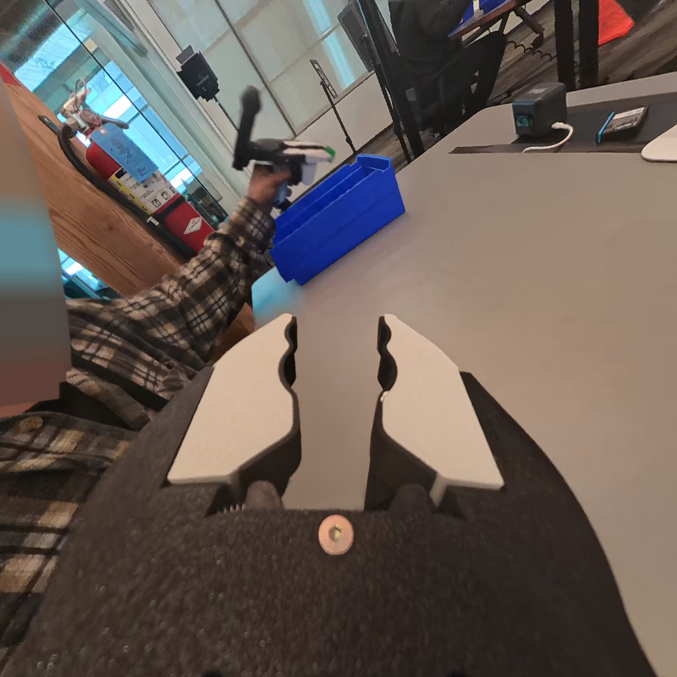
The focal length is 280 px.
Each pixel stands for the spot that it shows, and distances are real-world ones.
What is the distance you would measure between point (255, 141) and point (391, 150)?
399.7cm

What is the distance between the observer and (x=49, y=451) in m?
0.251

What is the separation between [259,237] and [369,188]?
0.229 m

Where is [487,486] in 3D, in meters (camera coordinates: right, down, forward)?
(0.032, 0.032, 0.061)

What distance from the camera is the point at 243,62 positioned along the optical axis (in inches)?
152.55

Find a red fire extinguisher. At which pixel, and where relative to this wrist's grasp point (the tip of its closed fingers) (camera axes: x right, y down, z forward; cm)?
(176, 208), offset (-41.3, -32.0, 57.9)

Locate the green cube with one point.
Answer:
[329,149]

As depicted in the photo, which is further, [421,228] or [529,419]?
[421,228]

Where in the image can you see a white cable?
(562, 126)

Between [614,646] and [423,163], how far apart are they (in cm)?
82.5

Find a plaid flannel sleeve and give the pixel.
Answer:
(194, 293)

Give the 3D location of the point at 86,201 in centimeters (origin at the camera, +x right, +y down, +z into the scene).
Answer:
(-55.7, -30.2, 62.8)

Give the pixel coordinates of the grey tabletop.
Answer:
(531,293)

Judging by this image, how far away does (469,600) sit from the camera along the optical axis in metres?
0.042

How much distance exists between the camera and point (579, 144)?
411 mm

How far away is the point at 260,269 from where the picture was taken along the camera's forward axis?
588 millimetres

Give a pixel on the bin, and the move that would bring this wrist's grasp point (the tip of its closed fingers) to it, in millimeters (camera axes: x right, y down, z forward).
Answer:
(340, 223), offset (4, -212, 405)

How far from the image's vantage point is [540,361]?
244mm

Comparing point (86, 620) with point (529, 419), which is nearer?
point (86, 620)

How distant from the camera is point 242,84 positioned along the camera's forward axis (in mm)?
3826

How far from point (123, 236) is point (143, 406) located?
539mm

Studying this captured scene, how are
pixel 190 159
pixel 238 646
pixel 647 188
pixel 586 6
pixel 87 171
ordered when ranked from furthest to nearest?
1. pixel 190 159
2. pixel 586 6
3. pixel 87 171
4. pixel 647 188
5. pixel 238 646

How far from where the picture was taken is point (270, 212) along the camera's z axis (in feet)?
1.857
